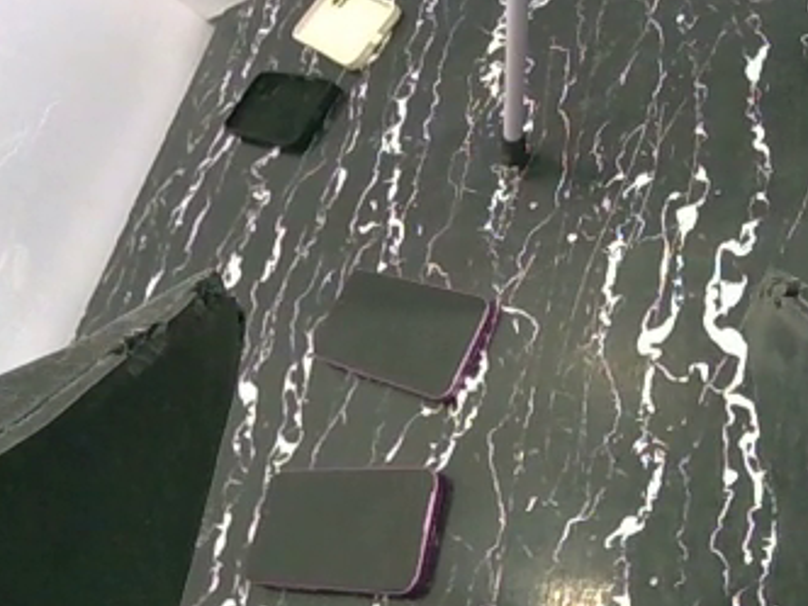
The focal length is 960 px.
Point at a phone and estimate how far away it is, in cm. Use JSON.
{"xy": [349, 531], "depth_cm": 57.4}
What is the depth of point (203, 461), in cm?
13.1
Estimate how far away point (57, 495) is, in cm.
8.8
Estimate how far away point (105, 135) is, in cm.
107.8
